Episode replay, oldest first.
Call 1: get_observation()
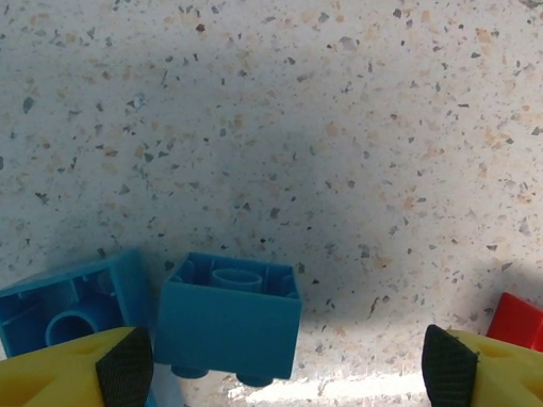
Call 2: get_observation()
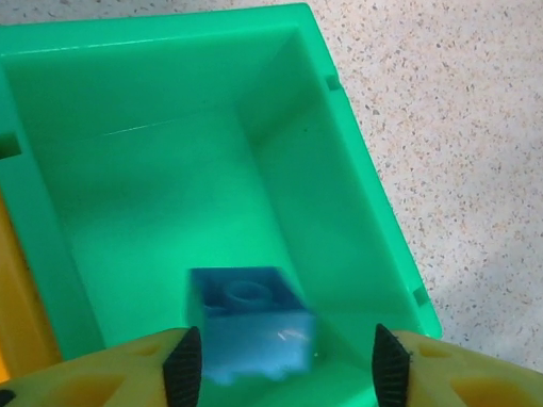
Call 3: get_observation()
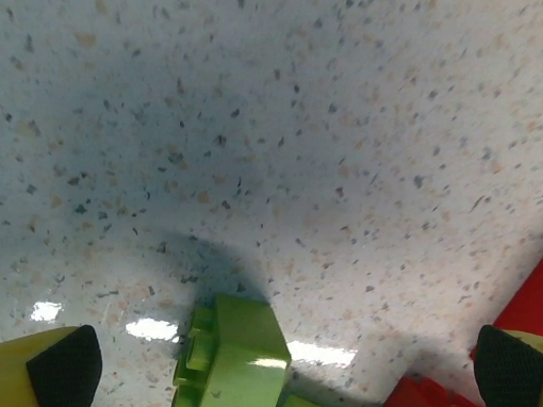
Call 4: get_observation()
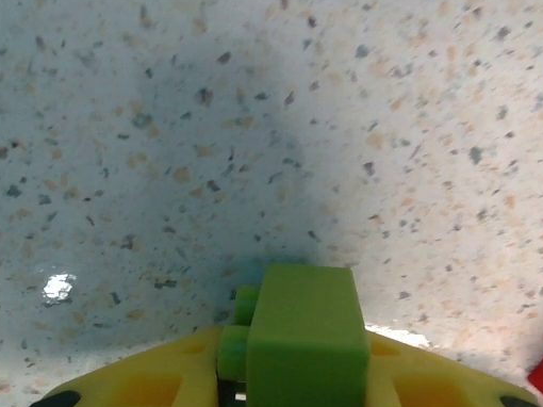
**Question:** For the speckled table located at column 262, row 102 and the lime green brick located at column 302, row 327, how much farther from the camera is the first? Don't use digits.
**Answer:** two centimetres

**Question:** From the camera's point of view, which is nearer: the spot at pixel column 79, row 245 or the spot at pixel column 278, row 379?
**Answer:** the spot at pixel column 278, row 379

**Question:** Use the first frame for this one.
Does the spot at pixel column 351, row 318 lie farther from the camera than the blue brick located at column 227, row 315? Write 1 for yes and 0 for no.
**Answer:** 1

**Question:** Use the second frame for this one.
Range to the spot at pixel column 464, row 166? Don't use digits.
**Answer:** twenty-nine centimetres

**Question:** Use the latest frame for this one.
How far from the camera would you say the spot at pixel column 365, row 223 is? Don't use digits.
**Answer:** ten centimetres

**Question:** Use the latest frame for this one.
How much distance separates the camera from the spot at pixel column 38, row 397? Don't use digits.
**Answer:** ten centimetres

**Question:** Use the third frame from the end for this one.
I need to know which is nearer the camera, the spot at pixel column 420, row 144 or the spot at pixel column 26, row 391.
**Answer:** the spot at pixel column 26, row 391

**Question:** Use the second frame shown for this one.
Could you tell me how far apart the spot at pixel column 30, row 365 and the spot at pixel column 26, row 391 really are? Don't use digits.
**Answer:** five centimetres

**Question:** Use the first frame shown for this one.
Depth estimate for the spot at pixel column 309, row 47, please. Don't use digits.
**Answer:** twelve centimetres

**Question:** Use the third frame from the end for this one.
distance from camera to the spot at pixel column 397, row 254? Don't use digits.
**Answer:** sixteen centimetres

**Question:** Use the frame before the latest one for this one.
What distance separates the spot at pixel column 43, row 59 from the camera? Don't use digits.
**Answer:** eleven centimetres

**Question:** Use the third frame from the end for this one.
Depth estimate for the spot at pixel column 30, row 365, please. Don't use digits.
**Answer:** eleven centimetres

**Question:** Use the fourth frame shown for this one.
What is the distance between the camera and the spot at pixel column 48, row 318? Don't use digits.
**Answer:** ten centimetres

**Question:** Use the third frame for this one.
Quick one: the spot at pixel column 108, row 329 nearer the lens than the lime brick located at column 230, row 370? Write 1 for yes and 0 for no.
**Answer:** 0

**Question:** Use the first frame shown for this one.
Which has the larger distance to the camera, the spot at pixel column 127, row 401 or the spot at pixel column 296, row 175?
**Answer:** the spot at pixel column 296, row 175

